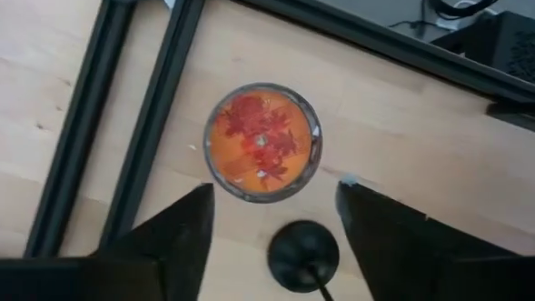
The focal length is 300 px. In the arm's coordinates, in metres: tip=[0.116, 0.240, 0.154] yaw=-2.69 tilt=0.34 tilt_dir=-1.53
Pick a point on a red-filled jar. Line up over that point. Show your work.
Red-filled jar: pixel (262, 142)
Where the gripper would land: (242, 162)
Gap right in the image: about 0.014 m
Gap up in the image: about 0.014 m
Image right, in the arm's axes = (cos(yaw), sin(yaw)) = (cos(-2.69), sin(-2.69)) = (-0.900, -0.436)
Image up, in the arm's axes = (-sin(yaw), cos(yaw)) = (0.436, -0.900)
Move = gap right * image right + gap up * image up = 0.014 * (-0.900, -0.436) + 0.014 * (0.436, -0.900) = (-0.006, -0.019) m
New position = tip + move = (0.116, 0.240) + (-0.006, -0.019) = (0.110, 0.221) m
Distance to move = sqrt((-0.006)^2 + (-0.019)^2) = 0.01992 m
Lined up before moving (within 0.02 m)? 0.01992 < 0.02, so yes
